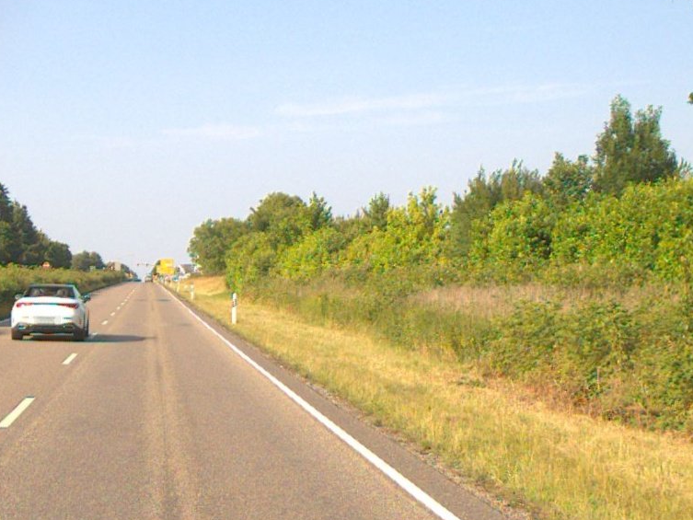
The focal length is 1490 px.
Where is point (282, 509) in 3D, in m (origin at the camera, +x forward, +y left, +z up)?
(10.26, 0.45, -1.64)

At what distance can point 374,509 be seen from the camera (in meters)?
10.3

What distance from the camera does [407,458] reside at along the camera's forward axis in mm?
13342

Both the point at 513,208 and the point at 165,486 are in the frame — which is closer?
the point at 165,486

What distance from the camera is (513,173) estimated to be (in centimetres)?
7248

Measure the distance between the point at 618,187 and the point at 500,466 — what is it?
169ft

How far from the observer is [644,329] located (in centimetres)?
2665

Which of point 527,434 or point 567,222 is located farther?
point 567,222

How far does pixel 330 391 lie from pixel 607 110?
42.2 m

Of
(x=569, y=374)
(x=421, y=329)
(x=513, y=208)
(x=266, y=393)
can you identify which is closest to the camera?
(x=266, y=393)

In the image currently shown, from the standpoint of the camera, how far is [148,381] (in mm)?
23081

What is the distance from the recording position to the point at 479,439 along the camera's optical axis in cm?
1509

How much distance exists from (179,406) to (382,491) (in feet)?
25.6

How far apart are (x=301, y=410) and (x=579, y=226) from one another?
4320cm

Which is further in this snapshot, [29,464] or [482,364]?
[482,364]

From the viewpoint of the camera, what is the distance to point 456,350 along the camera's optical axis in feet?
116

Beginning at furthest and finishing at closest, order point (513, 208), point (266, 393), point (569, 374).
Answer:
point (513, 208) → point (569, 374) → point (266, 393)

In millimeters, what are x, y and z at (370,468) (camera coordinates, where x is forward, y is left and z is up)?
(12425, -191, -1652)

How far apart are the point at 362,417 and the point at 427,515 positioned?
804cm

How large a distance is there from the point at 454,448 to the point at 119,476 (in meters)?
3.44

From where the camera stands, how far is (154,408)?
59.8 ft

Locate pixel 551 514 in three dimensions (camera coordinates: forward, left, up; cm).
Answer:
(1053, -142, -169)

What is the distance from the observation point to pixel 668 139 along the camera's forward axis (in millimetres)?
61394
